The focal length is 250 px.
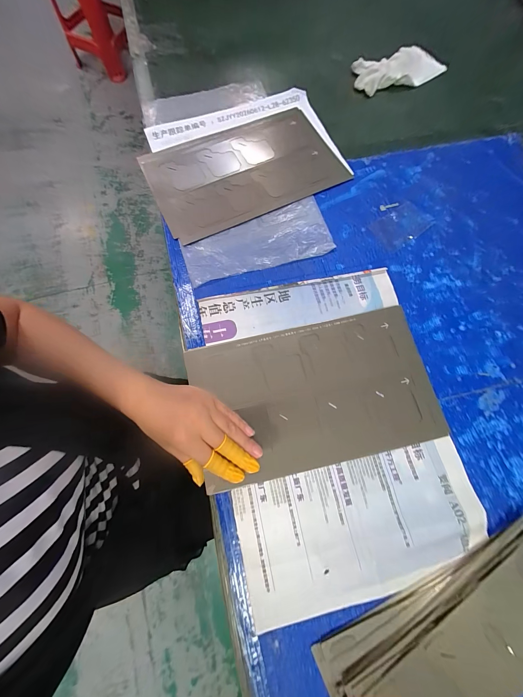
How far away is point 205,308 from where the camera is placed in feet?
1.122

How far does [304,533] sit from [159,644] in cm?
104.6

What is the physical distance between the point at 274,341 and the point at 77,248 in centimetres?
137.8

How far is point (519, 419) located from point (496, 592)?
7.48 inches

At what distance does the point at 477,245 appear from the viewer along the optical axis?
1.236 feet

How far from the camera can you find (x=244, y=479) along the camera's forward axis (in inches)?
11.45

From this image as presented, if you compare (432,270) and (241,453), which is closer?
(241,453)

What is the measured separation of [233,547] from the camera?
275 millimetres

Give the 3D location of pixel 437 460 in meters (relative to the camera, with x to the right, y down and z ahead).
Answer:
(0.211, 0.134, 0.296)

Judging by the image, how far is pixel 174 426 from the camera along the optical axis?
263 mm

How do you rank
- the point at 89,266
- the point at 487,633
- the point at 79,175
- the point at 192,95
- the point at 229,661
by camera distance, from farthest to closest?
the point at 79,175
the point at 89,266
the point at 229,661
the point at 192,95
the point at 487,633

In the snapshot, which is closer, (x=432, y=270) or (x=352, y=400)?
(x=352, y=400)

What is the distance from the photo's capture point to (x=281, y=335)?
33.5 cm

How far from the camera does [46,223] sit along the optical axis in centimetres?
125.9

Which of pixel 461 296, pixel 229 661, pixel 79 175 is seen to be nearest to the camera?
pixel 461 296

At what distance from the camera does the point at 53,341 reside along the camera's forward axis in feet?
1.025

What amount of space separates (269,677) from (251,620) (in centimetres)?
5.0

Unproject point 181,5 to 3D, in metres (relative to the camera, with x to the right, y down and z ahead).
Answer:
(-0.186, -0.799, 0.577)

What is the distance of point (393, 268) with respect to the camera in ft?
1.194

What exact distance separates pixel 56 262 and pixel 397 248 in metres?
1.507

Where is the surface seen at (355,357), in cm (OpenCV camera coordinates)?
(12.4, 1.1, 32.9)

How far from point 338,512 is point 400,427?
0.414 feet

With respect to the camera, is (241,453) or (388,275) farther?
(388,275)
